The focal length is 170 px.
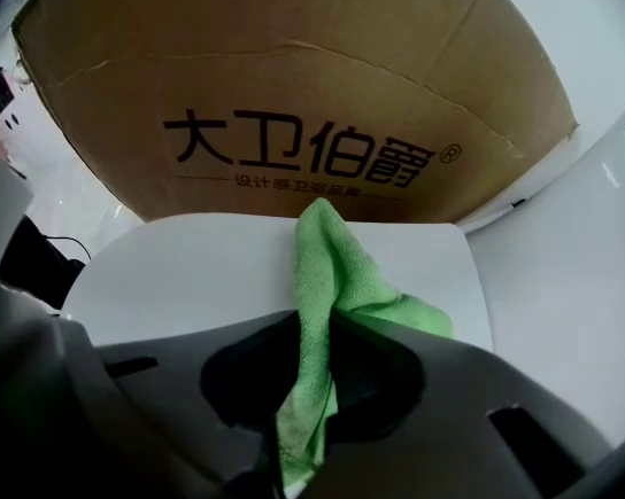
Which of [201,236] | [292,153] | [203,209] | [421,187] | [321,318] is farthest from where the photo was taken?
[203,209]

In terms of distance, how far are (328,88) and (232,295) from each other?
0.634ft

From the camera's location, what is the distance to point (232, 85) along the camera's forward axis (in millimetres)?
109

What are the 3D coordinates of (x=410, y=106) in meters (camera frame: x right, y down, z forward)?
(0.100, -0.145, 0.125)

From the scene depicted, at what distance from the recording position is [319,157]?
0.194 meters

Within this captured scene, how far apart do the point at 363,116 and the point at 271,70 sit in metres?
0.100

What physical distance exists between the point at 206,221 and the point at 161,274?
0.057 m

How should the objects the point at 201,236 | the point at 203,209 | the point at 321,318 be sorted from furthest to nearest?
1. the point at 203,209
2. the point at 201,236
3. the point at 321,318

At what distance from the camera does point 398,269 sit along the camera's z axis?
0.138 metres

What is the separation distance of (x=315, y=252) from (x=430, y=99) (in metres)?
0.192

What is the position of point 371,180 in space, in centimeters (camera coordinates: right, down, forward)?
(8.6, -9.9, 23.0)

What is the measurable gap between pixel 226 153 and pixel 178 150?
0.066 meters

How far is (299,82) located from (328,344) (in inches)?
8.19

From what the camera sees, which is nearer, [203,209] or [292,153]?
[292,153]

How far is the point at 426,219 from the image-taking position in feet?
1.078

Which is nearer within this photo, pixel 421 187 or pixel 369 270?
pixel 369 270

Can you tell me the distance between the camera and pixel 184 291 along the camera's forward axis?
11.5 cm

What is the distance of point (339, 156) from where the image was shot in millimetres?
192

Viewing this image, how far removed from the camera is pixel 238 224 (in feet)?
0.448

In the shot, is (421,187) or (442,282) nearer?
(442,282)

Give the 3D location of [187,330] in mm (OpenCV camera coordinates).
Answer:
(-90, 61, 108)

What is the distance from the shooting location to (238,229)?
0.136 m

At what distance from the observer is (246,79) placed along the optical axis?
10.6 cm
